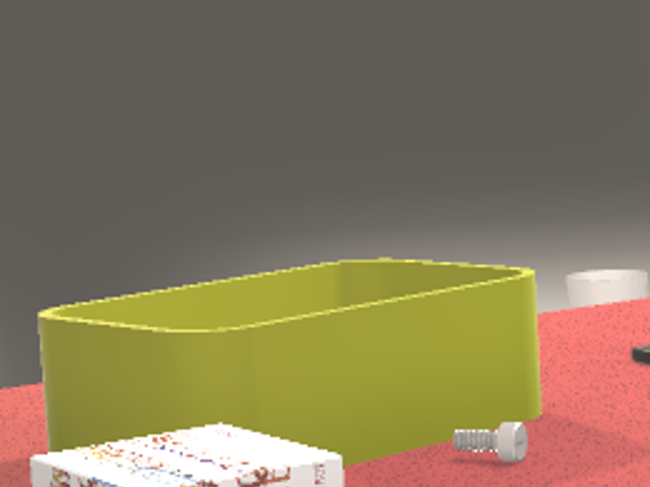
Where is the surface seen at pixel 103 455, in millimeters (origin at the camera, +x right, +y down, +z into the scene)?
(-74, 71, 737)

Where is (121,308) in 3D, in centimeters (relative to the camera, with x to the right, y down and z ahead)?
(-8.4, 2.7, 91.1)

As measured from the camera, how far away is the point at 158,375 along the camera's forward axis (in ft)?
2.670

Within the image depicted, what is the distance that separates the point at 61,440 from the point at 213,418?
9.0 cm

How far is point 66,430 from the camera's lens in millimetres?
864

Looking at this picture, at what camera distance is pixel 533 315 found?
90.9cm

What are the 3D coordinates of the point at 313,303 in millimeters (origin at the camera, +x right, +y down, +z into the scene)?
(-5, 27, 980)

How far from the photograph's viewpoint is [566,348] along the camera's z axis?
42.68 inches

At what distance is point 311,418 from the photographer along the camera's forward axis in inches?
32.55

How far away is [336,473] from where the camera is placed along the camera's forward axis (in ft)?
2.340

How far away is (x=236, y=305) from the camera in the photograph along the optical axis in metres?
0.951

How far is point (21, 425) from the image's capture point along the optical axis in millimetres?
968

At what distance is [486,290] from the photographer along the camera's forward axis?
34.89 inches

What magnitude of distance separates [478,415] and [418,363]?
1.63 inches
